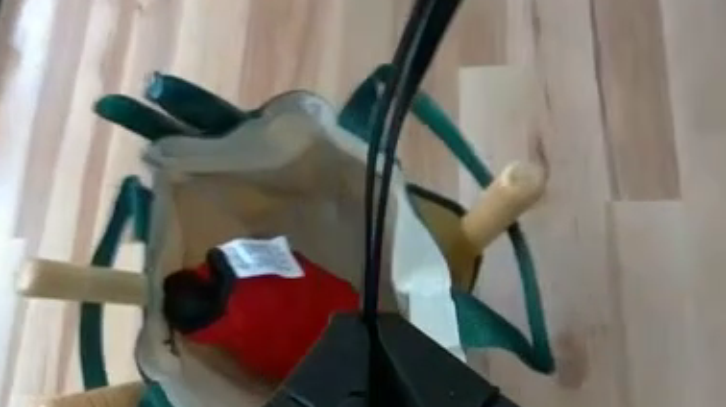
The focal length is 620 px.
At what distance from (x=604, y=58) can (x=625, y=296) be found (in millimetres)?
166

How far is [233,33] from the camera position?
1.668 ft

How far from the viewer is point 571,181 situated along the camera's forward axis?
1.364 ft

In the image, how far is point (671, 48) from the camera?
0.441m

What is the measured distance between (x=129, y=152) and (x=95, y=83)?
8.0 centimetres

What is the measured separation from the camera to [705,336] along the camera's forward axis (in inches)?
14.51

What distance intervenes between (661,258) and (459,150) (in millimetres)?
186

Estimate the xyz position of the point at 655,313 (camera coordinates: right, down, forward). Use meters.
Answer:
(0.172, 0.066, 0.378)

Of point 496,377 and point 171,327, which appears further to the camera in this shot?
point 496,377

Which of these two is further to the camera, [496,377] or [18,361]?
[18,361]

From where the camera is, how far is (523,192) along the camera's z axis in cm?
22.6

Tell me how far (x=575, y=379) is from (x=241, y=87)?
315 millimetres

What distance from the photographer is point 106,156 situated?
19.05 inches

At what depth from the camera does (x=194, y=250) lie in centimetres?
31.4

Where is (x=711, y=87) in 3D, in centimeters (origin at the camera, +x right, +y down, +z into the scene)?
(22.4, -7.4, 42.6)

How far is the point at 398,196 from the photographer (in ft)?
0.897
